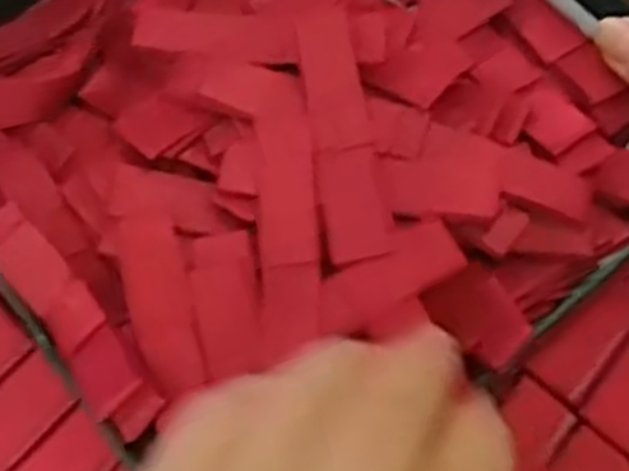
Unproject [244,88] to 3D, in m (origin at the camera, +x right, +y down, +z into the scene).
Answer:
(-0.020, -0.043, 0.296)

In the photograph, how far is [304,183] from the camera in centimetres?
28.3

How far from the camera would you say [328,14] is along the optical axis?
0.964ft

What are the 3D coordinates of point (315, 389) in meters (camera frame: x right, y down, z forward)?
(0.000, 0.032, 0.217)

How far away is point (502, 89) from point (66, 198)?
13.4 cm

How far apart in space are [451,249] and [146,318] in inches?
3.26

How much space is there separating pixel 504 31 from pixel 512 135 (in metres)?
0.042

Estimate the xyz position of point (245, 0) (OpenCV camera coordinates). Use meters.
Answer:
(-0.022, -0.075, 0.322)

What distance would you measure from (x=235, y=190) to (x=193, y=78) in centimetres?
3.9

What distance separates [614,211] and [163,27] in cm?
14.6

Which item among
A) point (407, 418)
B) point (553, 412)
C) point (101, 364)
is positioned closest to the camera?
point (407, 418)

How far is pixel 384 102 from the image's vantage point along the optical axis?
0.959 ft

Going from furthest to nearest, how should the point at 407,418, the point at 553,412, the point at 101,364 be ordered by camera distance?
the point at 553,412, the point at 101,364, the point at 407,418

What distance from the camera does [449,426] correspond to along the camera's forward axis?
225 millimetres

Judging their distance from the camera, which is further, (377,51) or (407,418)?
(377,51)

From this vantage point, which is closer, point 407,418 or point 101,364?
point 407,418

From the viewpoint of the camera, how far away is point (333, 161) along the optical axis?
0.935ft

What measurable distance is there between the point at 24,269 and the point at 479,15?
0.159m

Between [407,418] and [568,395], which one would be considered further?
[568,395]

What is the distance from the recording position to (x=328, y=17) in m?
0.294

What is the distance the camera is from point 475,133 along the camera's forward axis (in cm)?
29.6

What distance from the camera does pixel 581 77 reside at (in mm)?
311

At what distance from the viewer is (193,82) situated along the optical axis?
0.986 feet
